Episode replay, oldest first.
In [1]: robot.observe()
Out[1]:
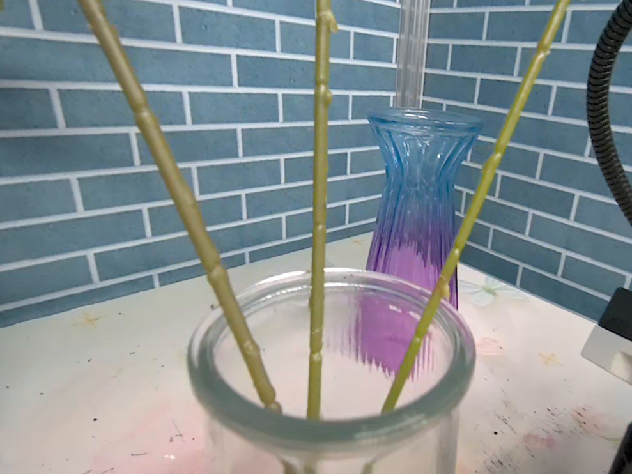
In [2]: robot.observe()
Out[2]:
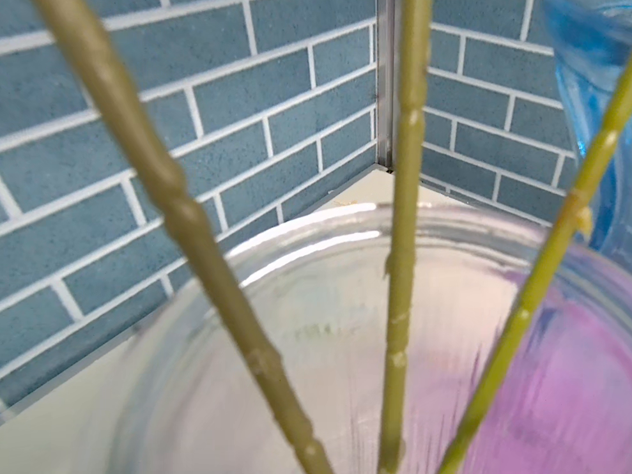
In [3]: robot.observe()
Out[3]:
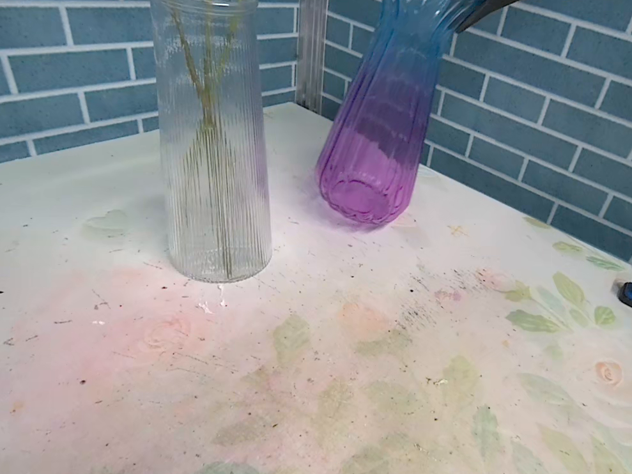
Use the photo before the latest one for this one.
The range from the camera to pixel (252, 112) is 37.5 cm.
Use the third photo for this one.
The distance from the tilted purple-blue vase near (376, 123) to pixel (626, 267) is 35.2 cm.
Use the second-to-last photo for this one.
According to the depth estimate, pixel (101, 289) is 33.7 cm from the camera.
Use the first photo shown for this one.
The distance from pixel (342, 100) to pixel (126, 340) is 43.3 cm.
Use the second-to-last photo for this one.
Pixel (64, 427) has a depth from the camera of 29.4 cm.
